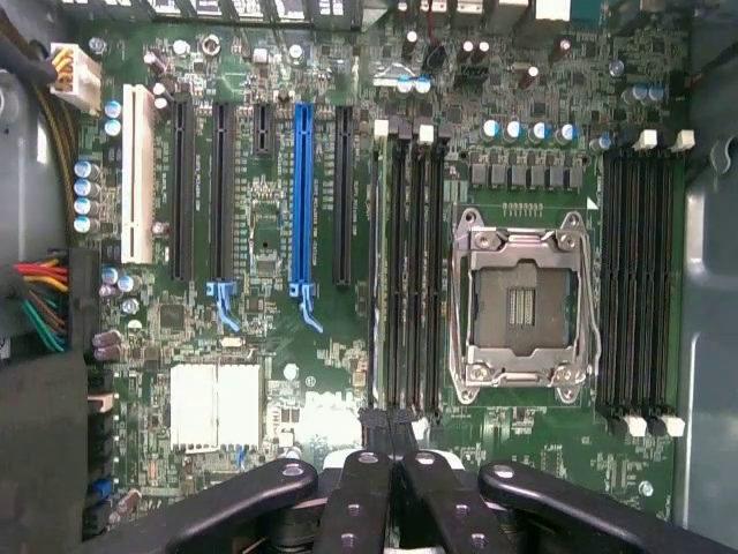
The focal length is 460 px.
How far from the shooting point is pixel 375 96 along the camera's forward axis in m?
0.24

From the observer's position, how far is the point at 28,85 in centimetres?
19.8

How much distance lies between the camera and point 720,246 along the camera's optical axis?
0.23 m

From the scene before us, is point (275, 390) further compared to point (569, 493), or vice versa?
point (275, 390)

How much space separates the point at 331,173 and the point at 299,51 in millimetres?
65

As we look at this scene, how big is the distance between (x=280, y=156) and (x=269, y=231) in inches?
1.55

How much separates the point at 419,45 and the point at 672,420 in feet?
0.77

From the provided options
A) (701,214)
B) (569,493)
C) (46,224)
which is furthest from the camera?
(701,214)

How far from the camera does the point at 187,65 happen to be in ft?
0.76

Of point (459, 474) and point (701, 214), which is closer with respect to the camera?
point (459, 474)

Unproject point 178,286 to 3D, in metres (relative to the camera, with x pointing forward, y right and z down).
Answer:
(0.234, -0.098, 0.002)

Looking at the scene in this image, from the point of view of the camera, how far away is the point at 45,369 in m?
0.18

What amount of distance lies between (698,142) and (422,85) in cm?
15.1

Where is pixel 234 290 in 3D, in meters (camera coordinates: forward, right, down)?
(0.234, -0.069, 0.004)

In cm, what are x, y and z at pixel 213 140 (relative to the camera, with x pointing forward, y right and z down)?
(22.6, -7.7, -7.1)

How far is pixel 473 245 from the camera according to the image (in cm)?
23.5

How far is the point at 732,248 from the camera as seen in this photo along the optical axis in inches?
8.69

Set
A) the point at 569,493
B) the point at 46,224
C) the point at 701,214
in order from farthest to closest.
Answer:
1. the point at 701,214
2. the point at 46,224
3. the point at 569,493

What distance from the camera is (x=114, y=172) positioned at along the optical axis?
0.23m

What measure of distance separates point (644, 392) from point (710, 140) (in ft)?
0.45

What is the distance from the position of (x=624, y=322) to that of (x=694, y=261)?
51mm

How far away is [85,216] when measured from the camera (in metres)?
0.23
